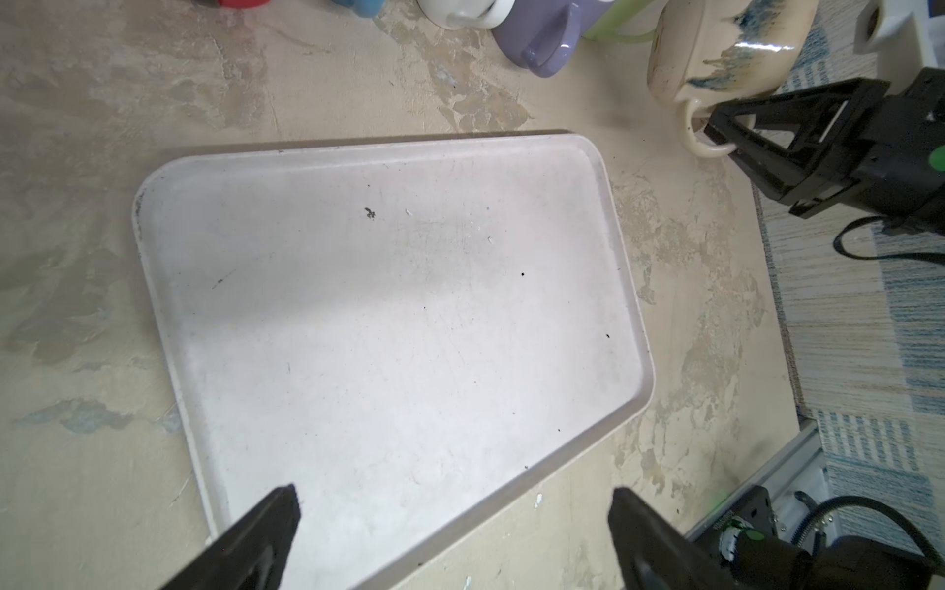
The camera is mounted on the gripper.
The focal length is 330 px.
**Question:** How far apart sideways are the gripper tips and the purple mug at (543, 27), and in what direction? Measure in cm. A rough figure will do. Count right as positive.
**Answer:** 8

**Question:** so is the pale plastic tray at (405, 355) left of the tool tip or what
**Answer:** Yep

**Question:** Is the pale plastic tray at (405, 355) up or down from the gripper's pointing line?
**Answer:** down

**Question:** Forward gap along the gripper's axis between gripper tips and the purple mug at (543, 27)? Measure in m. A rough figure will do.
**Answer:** 0.28

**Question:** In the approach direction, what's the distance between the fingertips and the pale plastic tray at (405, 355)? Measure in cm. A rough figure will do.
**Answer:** 13

